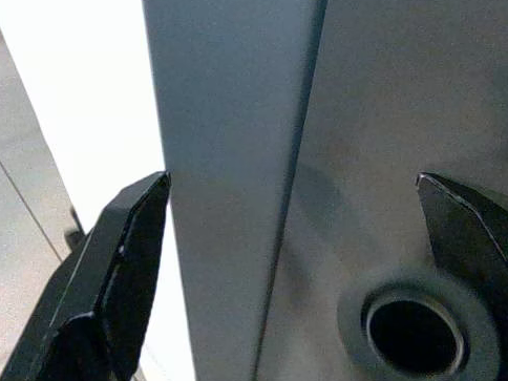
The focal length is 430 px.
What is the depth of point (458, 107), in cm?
9.5
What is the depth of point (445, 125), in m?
0.099
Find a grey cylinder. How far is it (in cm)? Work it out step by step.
Location: (413, 324)
Opposite edges: (339, 327), (493, 327)
Size in the image = 493 - 339 = 154 px
Physical size ≈ 2.8 cm
Distance from the camera = focal length * physical size / size in the image = 430 * 2.8 / 154 = 7.8 cm
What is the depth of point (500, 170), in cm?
9.6
